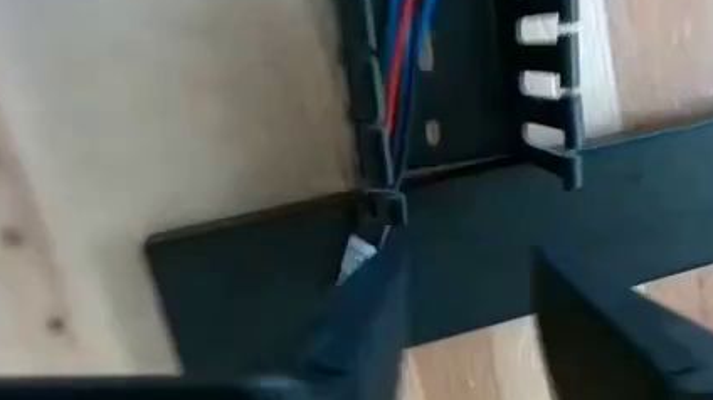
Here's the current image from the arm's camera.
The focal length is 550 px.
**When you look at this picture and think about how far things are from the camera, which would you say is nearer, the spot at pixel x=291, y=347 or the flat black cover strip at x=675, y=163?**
the spot at pixel x=291, y=347

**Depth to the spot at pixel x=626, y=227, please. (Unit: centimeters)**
15.8 cm

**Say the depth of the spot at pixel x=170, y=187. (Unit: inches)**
6.0 in

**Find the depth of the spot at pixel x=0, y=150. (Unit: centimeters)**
14.4 cm

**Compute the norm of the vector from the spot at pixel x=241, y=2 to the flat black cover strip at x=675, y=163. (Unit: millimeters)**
133 mm

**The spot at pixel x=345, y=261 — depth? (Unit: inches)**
5.9 in

